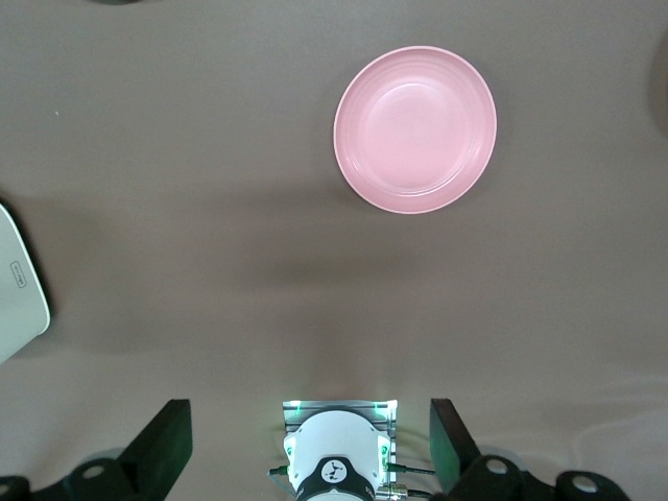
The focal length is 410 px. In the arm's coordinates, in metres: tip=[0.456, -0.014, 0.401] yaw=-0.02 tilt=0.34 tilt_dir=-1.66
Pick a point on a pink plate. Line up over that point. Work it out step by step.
Pink plate: at (415, 115)
Where the gripper would land: (335, 173)
Error right in the picture ≈ 0.102 m
Error up in the picture ≈ 0.072 m
Picture right, in the arm's axes = (cos(yaw), sin(yaw)) = (cos(-0.02), sin(-0.02)) = (1.000, -0.020)
Picture up, in the arm's axes = (-sin(yaw), cos(yaw)) = (0.020, 1.000)
Move = error right * picture right + error up * picture up = 0.102 * (1.000, -0.020) + 0.072 * (0.020, 1.000) = (0.103, 0.070) m
New position = tip + move = (0.456, -0.014) + (0.103, 0.070) = (0.559, 0.056) m
Length of the move = sqrt(0.103^2 + 0.070^2) = 0.125 m
Lined up before moving (within 0.02 m)? 0.125 >= 0.02, so no
